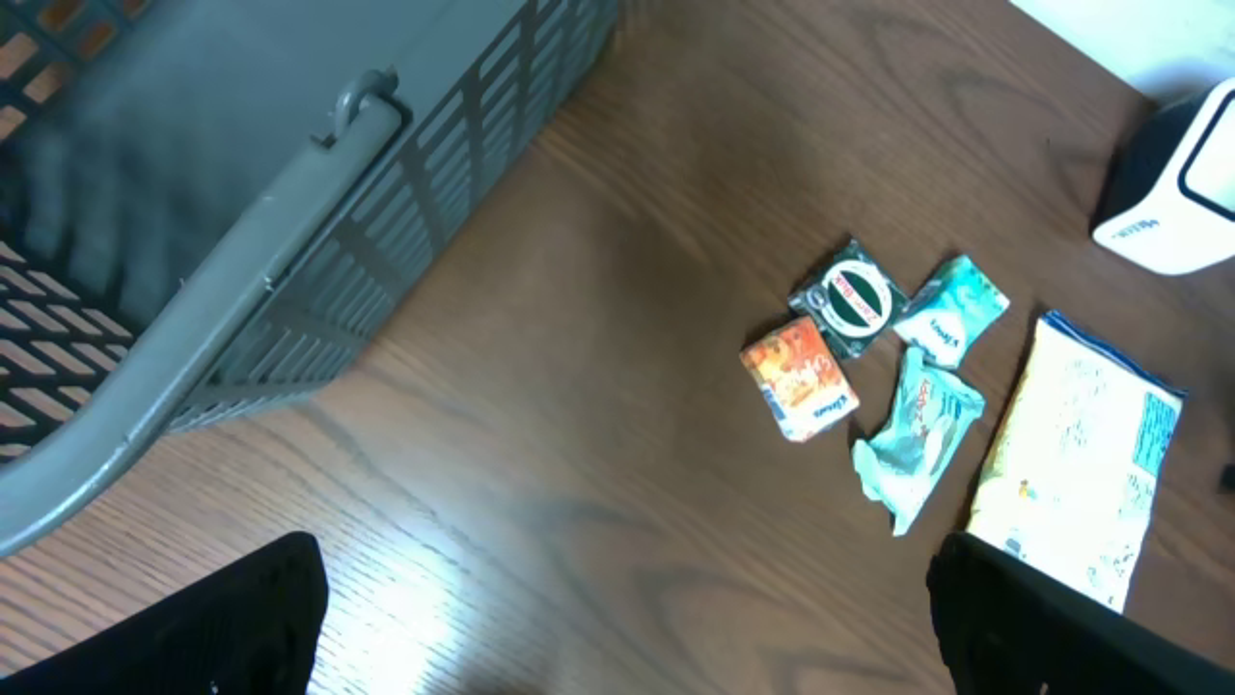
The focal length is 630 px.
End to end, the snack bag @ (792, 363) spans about 76 mm.
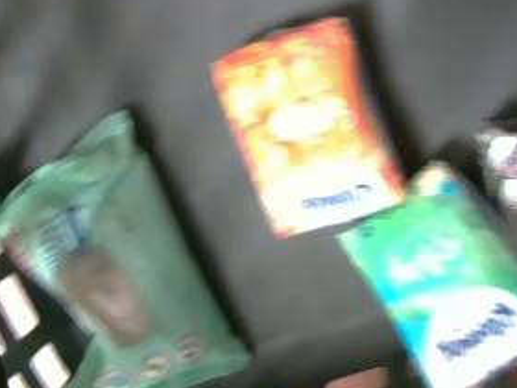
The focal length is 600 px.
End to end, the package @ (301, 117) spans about 76 mm.
